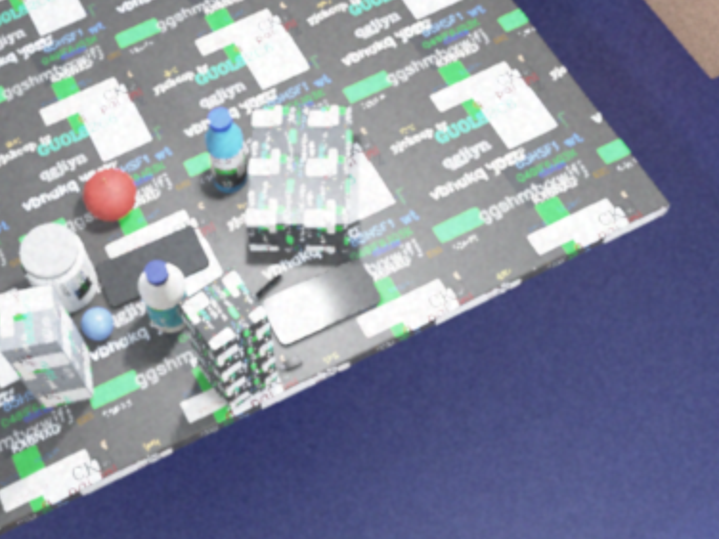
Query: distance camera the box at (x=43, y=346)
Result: approx. 121 cm
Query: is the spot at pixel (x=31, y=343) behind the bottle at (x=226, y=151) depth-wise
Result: no
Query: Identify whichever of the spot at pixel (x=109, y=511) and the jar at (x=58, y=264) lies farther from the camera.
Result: the spot at pixel (x=109, y=511)
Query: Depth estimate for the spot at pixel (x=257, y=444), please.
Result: approx. 202 cm
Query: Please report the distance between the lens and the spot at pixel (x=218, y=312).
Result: approx. 121 cm
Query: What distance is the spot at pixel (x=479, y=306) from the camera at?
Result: approx. 215 cm
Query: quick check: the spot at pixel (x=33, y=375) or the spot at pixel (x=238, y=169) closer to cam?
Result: the spot at pixel (x=33, y=375)
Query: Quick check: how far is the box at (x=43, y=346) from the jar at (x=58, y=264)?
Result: approx. 17 cm
